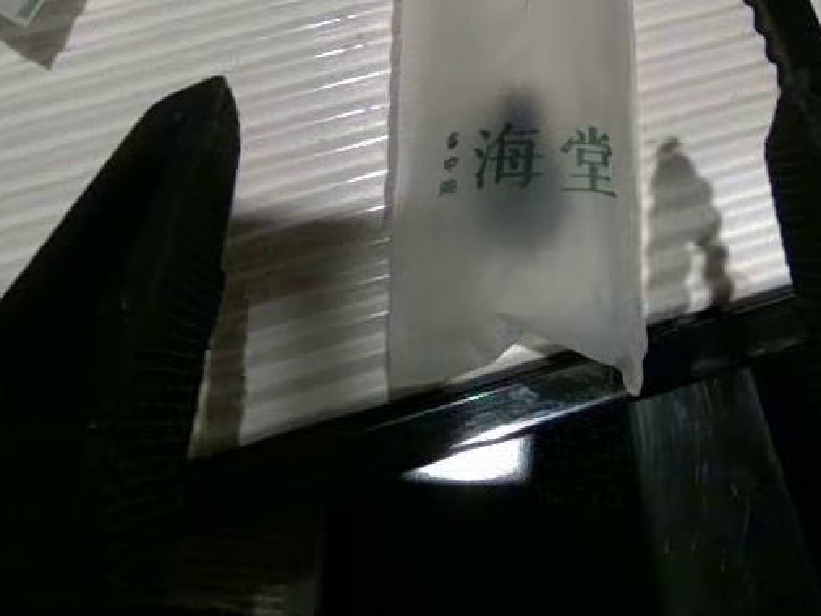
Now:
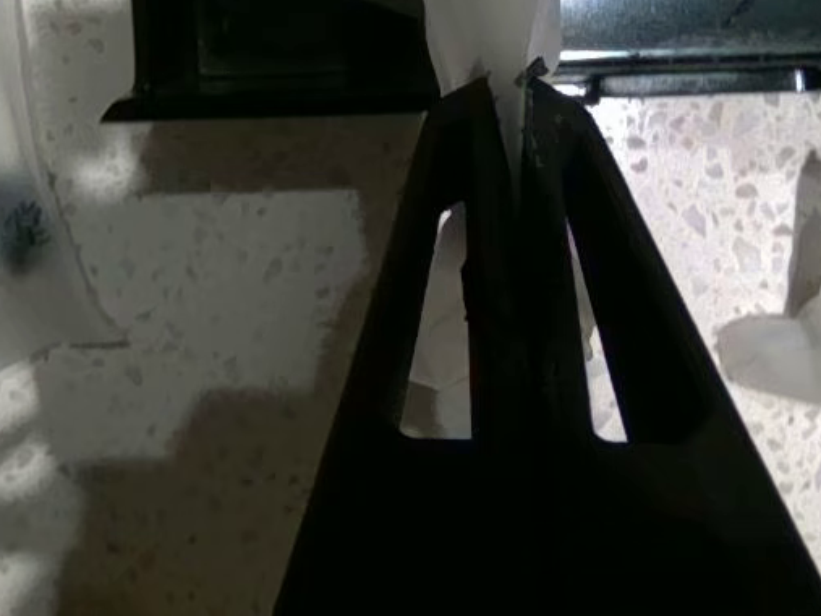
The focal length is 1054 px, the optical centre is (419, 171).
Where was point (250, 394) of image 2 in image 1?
out of view
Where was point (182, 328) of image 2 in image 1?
out of view
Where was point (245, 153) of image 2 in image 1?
out of view
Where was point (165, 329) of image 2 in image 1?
out of view
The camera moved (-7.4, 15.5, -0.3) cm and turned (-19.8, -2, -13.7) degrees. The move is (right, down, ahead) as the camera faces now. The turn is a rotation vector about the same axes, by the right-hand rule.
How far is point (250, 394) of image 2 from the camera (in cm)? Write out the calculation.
Same point in image 1: out of view, so can't triangulate
Estimated depth ≈ 23.1 cm
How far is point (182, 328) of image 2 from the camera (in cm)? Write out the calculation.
Same point in image 1: out of view, so can't triangulate
Estimated depth ≈ 23.0 cm
